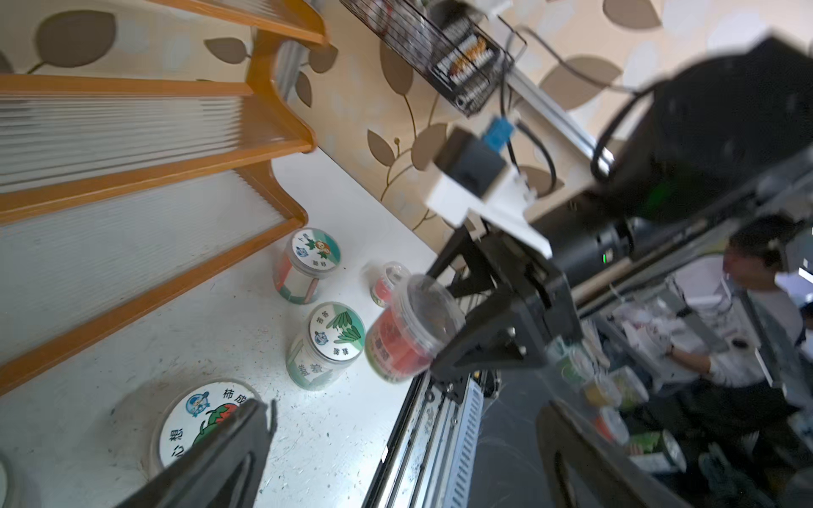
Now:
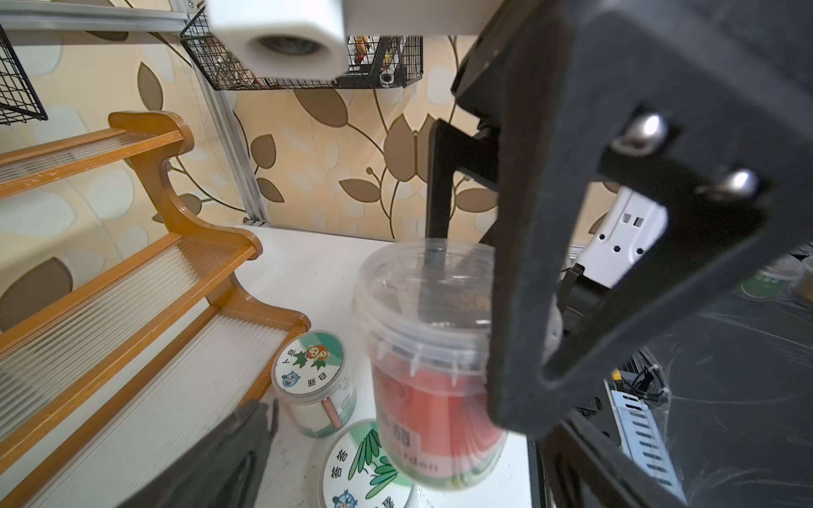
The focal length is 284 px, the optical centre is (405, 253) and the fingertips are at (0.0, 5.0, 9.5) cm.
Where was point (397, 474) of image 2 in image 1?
[354, 341]
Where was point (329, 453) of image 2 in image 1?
[317, 308]
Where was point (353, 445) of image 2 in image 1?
[333, 313]
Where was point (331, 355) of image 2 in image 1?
[331, 254]
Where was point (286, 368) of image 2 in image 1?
[300, 243]
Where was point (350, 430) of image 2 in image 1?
[333, 305]
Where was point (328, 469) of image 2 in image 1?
[315, 316]
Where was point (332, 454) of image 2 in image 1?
[319, 310]
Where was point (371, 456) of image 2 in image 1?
[342, 324]
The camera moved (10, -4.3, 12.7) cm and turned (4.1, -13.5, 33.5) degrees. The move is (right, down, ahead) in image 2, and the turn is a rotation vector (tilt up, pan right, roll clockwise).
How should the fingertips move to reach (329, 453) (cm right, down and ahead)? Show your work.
Match in image 1: (317, 308)
Lens distortion: small, but non-square pixels can throw off triangulation
Estimated depth ≈ 25.0 cm
Right of the camera ≈ -6.7 cm
Down from the camera ≈ 16.5 cm
Offset = (right, down, depth) − fingertips = (-6.7, 16.5, 25.0) − (0.0, 5.0, 9.5) = (-6.7, 11.5, 15.5) cm
Would closing now pinch that exact spot? no
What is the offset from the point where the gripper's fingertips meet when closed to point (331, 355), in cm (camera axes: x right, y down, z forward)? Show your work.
Match in image 1: (331, 254)
Lens distortion: small
With the camera's turn undone = (331, 254) rotated by (-4.1, 13.5, -33.5) degrees = (414, 294)
Shift in x = 414 − 331 = 83 px
Pixels from centre = 414 − 405 = 9 px
Depth = (focal length × move right − pixels from centre × move ahead) / shift = (284 × 10 − 9 × 12.7) / 83 = (2840 − 114.3) / 83 = 2725.7 / 83 = 32.8 cm
Right of the camera ≈ -8.6 cm
Down from the camera ≈ 11.1 cm
Offset = (right, down, depth) − fingertips = (-8.6, 11.1, 32.8) − (0.0, 5.0, 9.5) = (-8.6, 6.1, 23.3) cm
Would closing now pinch that exact spot? no
